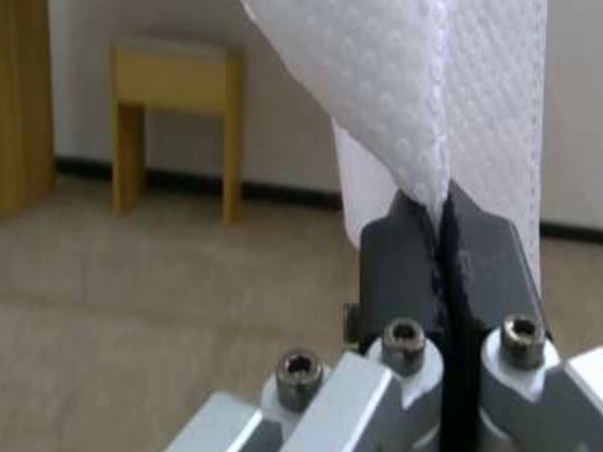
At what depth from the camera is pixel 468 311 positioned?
0.095 m

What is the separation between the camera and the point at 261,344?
3.679ft

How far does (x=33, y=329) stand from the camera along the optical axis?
1.127 meters

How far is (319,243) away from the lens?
5.151 ft

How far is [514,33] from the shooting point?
128 millimetres

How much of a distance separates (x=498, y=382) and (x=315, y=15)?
0.071 m

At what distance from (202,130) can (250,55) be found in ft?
0.811

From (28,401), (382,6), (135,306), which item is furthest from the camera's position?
(135,306)

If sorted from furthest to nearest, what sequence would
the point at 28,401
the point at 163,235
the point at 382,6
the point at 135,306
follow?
the point at 163,235 > the point at 135,306 > the point at 28,401 > the point at 382,6

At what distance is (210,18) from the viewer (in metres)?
1.759

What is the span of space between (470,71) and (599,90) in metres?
1.778

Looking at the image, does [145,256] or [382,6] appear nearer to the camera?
[382,6]

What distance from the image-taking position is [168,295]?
126.6 centimetres

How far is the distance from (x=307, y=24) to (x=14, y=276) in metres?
1.345

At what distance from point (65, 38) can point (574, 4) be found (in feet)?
5.482

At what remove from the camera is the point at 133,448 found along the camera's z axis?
867 mm

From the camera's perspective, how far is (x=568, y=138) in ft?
5.408

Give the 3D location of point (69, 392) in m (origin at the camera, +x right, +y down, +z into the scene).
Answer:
(-0.394, 0.214, 0.971)

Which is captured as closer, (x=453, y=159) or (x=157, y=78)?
(x=453, y=159)

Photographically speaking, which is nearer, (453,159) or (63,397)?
(453,159)

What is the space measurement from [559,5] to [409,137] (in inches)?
68.11

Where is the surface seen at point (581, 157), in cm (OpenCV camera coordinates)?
(95.1, -17.4, 165.3)

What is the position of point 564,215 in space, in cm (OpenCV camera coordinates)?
(91.3, -2.6, 169.7)
